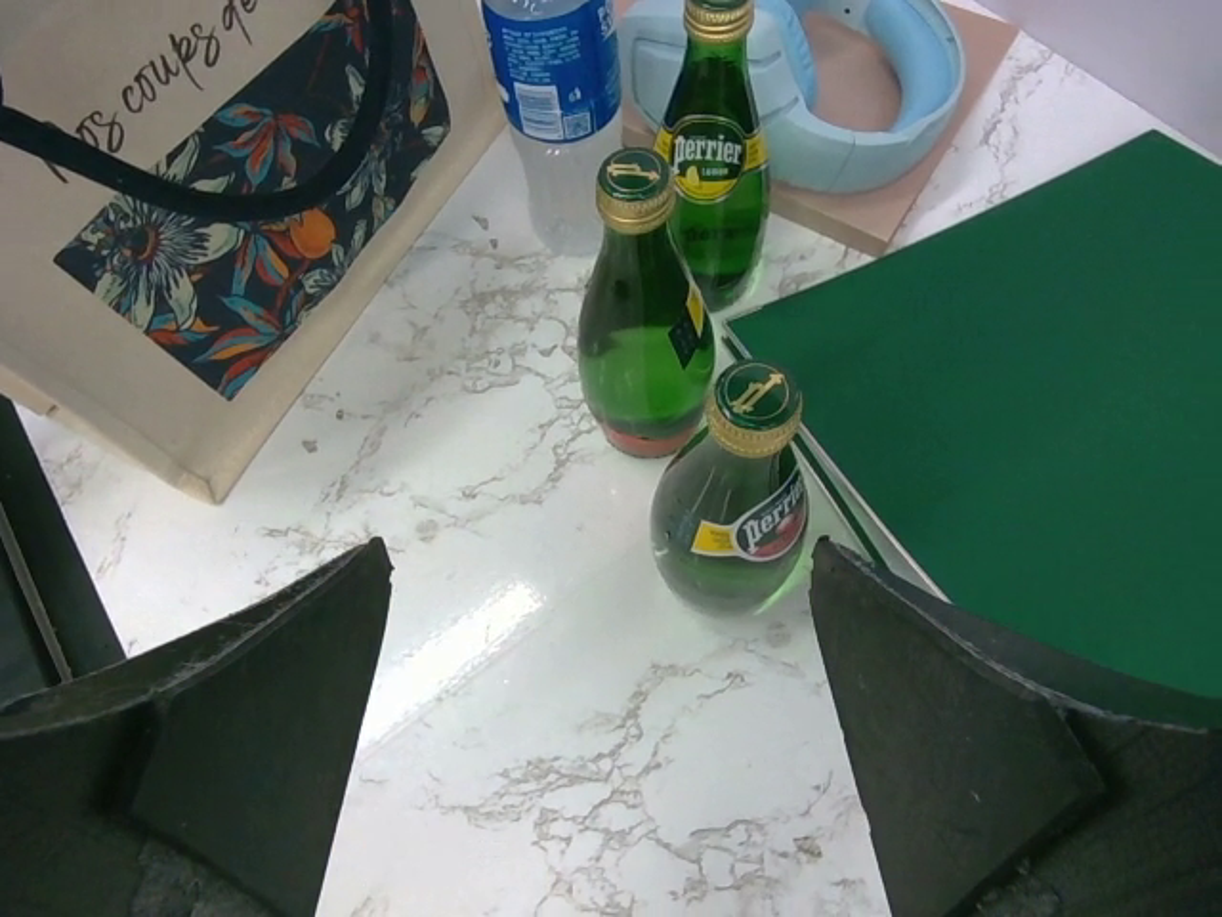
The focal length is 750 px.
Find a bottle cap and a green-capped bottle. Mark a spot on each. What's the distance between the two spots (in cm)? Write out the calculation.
Bottle cap: pixel (753, 411), depth ≈ 21.8 cm
Green-capped bottle: pixel (646, 344), depth ≈ 31.7 cm
Offset in the image plane ≈ 4.3 cm
Depth offset = 31.7 - 21.8 = 9.9 cm
Total distance = √(offset in the image plane² + depth offset²) = √(4.3² + 9.9²) = 10.8 cm
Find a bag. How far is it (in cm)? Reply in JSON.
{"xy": [176, 304], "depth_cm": 37.1}
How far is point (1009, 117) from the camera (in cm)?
49.6
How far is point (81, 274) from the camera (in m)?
0.320
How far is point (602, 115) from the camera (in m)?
0.384
